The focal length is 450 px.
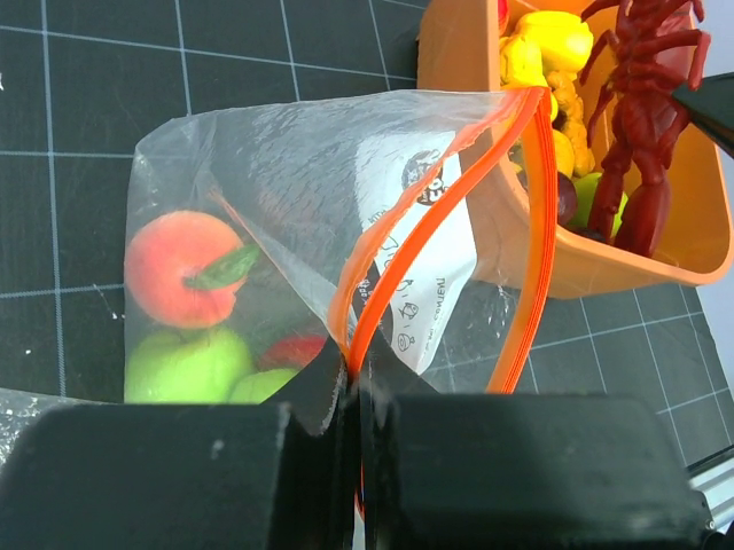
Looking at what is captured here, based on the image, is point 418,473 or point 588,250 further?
point 588,250

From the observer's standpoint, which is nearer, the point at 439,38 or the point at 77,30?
the point at 77,30

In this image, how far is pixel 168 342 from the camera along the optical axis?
30.7 cm

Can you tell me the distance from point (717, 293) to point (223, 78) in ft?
2.367

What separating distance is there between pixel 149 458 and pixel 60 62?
1.458ft

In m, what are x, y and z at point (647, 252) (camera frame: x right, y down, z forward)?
(0.235, -0.021, 0.375)

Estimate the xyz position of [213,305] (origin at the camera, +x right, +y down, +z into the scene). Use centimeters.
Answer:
(-10.4, 1.9, 30.2)

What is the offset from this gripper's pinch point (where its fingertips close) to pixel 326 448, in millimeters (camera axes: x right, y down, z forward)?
(-2, 4, -92)

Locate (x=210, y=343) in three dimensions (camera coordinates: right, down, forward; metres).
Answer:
(-0.104, 0.043, 0.297)

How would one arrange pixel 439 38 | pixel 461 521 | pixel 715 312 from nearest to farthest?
pixel 461 521 → pixel 439 38 → pixel 715 312

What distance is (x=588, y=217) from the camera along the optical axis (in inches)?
16.79

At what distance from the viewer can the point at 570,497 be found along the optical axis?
0.030 metres

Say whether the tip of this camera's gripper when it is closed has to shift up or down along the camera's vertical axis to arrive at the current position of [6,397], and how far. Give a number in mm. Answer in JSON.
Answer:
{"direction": "down", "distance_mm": 60}

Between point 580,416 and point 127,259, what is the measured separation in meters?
0.358

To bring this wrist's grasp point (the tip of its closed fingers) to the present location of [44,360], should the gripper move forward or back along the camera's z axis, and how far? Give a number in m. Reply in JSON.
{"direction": "forward", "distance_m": 0.157}

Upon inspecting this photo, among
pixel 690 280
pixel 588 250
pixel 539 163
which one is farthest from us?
pixel 690 280

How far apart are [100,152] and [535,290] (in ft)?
1.134

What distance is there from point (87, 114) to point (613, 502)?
435 mm

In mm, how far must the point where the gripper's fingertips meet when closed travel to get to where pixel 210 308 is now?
184

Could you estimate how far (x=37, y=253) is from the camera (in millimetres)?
320

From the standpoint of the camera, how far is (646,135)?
0.343 meters

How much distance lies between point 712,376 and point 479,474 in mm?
757

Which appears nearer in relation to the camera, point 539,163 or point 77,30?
point 539,163

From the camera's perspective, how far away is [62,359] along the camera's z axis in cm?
31.1

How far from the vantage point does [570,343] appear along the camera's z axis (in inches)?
20.37

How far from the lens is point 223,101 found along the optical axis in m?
0.412

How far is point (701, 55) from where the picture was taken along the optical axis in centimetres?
29.4
